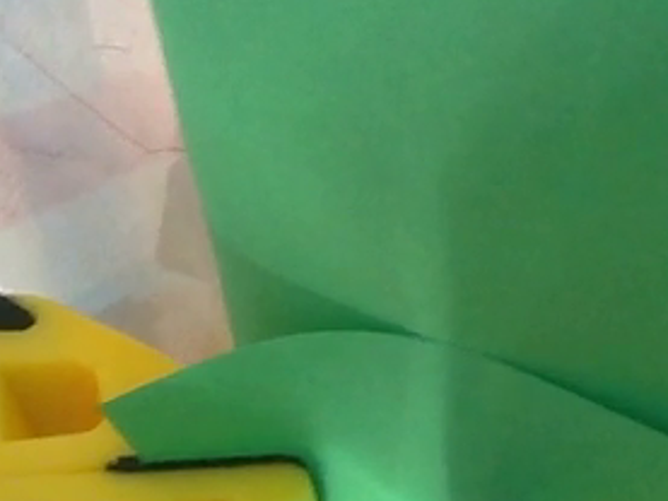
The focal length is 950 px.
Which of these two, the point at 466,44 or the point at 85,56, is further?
the point at 85,56

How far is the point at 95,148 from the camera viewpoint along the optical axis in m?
0.121

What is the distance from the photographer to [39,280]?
15.2 cm

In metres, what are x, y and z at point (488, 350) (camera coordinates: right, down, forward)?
(0.014, 0.009, 0.082)

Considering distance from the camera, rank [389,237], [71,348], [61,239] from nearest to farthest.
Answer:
[389,237] → [71,348] → [61,239]

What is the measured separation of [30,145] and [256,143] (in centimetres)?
5.3

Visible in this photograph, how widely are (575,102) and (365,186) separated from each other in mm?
25

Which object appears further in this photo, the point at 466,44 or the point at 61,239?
the point at 61,239

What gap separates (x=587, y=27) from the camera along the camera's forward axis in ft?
0.202

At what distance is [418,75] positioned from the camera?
7.4 centimetres

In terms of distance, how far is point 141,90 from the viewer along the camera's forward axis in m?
0.107

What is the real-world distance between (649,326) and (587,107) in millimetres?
17

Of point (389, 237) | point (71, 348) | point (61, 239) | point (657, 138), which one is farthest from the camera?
point (61, 239)

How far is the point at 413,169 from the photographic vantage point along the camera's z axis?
79mm

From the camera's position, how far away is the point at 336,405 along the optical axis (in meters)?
0.098

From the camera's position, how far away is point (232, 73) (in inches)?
3.59

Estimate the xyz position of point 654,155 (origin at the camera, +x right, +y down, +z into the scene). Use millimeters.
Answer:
(22, -6, 62)

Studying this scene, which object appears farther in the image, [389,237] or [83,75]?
[83,75]

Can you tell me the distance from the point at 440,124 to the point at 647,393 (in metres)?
0.027

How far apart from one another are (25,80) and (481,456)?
0.255 ft

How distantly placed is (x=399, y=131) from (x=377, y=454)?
0.037 metres

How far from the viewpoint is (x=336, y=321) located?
0.316 feet

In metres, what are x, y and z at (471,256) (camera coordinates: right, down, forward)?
(0.012, 0.000, 0.078)
